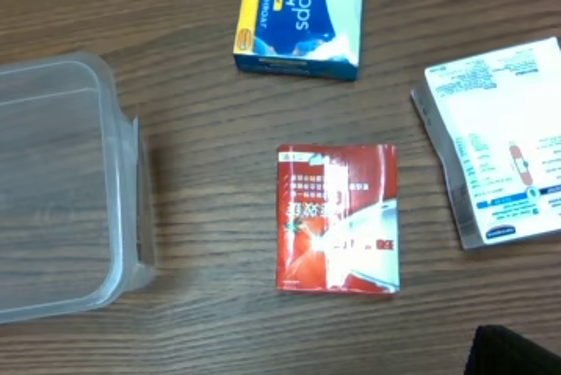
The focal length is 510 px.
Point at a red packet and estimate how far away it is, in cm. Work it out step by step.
Location: (337, 218)
Opposite edges: (337, 146), (337, 292)
Size in pixels = 292 - 146 = 146 px
Real size ≈ 8.6 cm
Distance from the camera = focal length × real size / size in pixels = 510 × 8.6 / 146 = 30.0 cm
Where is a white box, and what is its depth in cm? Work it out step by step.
Location: (519, 141)
Opposite edges: (488, 52), (548, 232)
Size in pixels = √((548 - 488)² + (232 - 52)²) = 190 px
Real size ≈ 10.8 cm
Distance from the camera = focal length × real size / size in pixels = 510 × 10.8 / 190 = 29.0 cm
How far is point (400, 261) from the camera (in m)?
0.315
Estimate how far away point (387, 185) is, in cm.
29.6
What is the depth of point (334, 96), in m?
0.345
